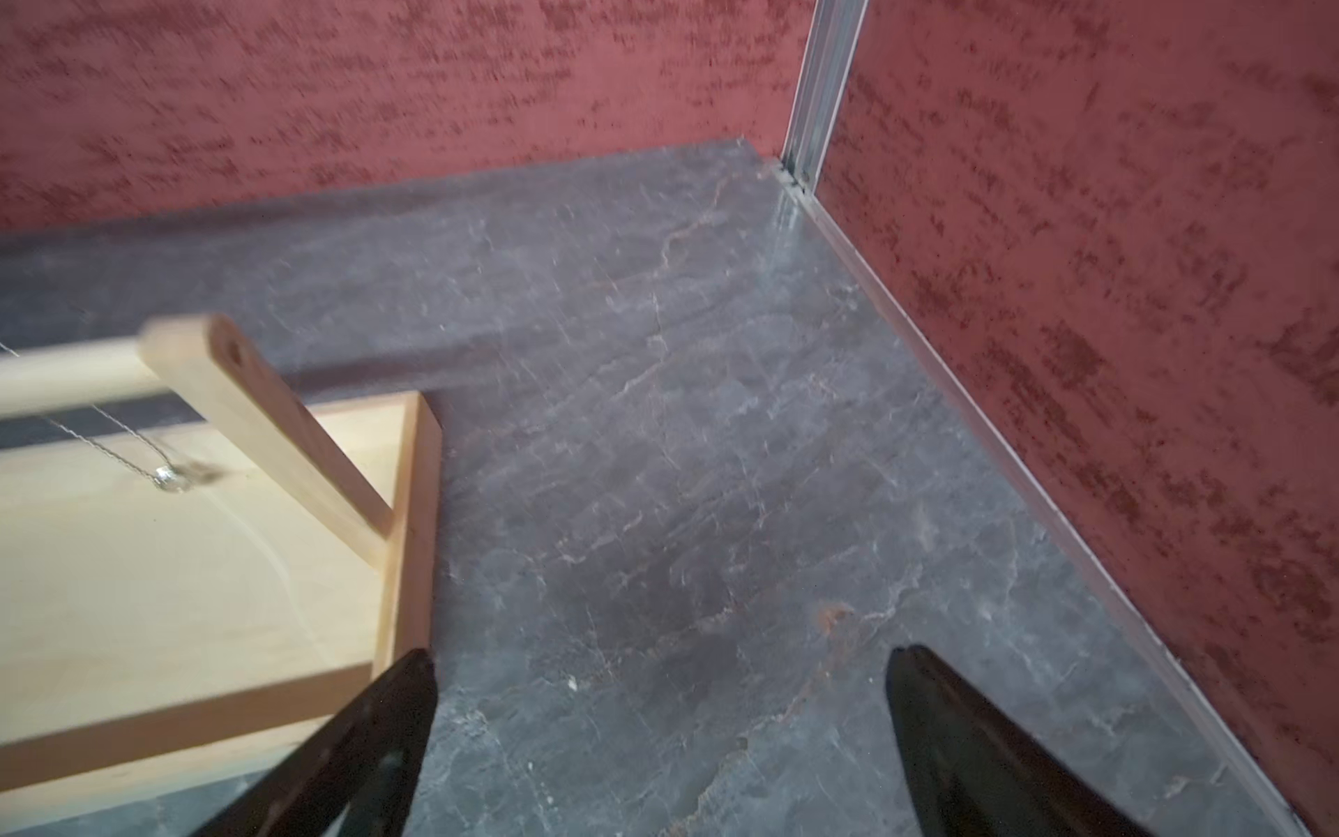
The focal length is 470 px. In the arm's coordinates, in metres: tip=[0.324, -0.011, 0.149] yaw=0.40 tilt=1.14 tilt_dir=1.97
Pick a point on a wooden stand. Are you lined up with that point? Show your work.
Wooden stand: pixel (206, 614)
Spot straight below the gripper: (660, 749)
Gap right in the picture ≈ -0.216 m
Gap up in the picture ≈ 0.047 m
Picture right, in the arm's axes = (cos(yaw), sin(yaw)) = (cos(0.40), sin(0.40)) = (0.921, 0.389)
Picture up, in the arm's axes = (-sin(yaw), cos(yaw)) = (-0.389, 0.921)
Move = gap right × picture right + gap up × picture up = -0.216 × (0.921, 0.389) + 0.047 × (-0.389, 0.921) = (-0.217, -0.041) m
Goal = tip + move = (0.324, -0.011) + (-0.217, -0.041) = (0.107, -0.052) m
Length of the move = √((-0.217)² + (-0.041)²) = 0.221 m
Lined up (within 0.02 m)? 0.221 ≥ 0.02, so no
